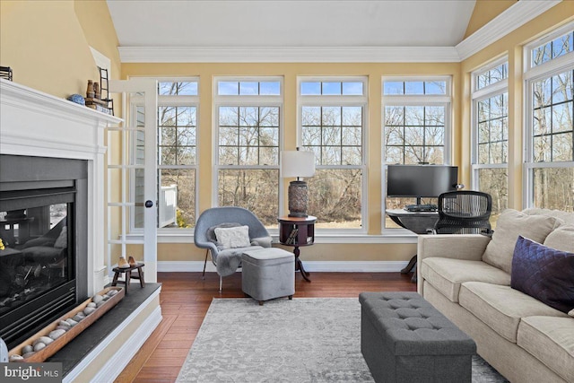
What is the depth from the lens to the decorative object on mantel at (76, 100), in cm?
293.2
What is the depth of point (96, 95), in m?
3.21
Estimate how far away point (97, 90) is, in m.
3.27
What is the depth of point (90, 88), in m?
3.20
